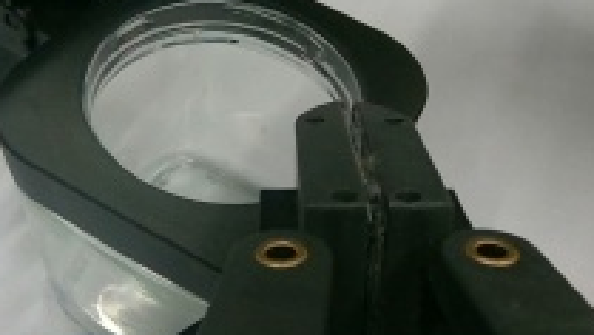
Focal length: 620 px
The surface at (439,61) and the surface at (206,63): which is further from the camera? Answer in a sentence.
That would be the surface at (439,61).
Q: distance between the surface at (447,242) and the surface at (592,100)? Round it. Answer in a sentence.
It comes to 9 inches.
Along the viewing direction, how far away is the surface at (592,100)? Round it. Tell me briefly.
About 11 inches.
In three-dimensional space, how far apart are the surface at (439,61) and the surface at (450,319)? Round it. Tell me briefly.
Estimated: 8 inches.
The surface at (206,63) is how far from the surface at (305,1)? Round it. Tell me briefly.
Around 1 inch, point to point.
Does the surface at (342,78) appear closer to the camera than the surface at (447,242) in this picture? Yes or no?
no
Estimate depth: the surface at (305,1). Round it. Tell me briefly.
Depth: 6 inches.
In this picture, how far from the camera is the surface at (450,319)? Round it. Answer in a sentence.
It's about 3 inches away.
